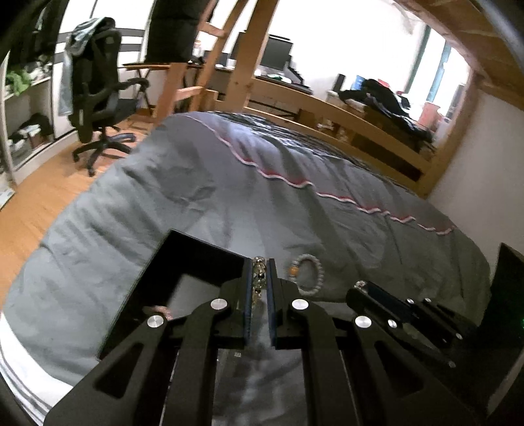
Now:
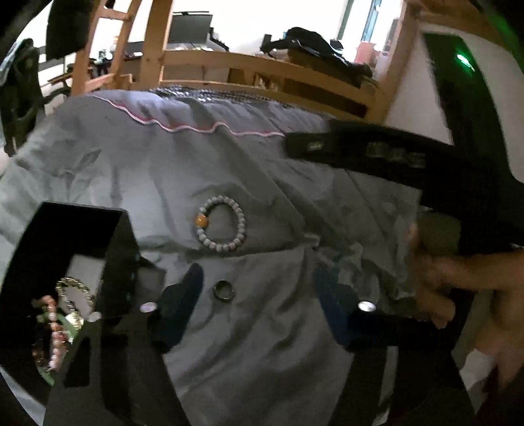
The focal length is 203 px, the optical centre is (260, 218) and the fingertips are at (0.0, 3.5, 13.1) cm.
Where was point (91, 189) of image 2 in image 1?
[205, 221]
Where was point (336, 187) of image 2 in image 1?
[385, 259]
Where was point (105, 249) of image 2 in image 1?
[223, 281]
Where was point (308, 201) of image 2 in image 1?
[365, 268]
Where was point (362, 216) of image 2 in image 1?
[398, 285]
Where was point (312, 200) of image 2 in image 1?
[367, 268]
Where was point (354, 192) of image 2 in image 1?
[397, 265]
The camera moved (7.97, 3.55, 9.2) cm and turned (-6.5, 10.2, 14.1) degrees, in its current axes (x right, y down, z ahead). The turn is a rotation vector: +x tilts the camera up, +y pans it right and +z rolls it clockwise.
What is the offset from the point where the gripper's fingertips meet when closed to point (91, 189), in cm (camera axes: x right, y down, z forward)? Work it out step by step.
Match in image 1: (205, 221)
Lens distortion: too large to triangulate
Depth by eye ≈ 19.1 cm
Right of the camera ≈ -21.6 cm
Down from the camera ≈ -3.6 cm
Offset = (right, down, depth) - fingertips = (-21.6, -3.6, 19.1) - (0.0, 3.5, 13.1) = (-21.6, -7.1, 6.0) cm
Between the fingers? no
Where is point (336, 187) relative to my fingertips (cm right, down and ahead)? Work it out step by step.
Match in image 1: (385, 259)
Lens distortion: too large to triangulate
Depth by eye ≈ 32.4 cm
Right of the camera ≈ 12.8 cm
Down from the camera ≈ -5.1 cm
Offset = (right, down, depth) - fingertips = (12.8, -5.1, 32.4) - (0.0, 3.5, 13.1) = (12.8, -8.6, 19.3) cm
Between the fingers? no
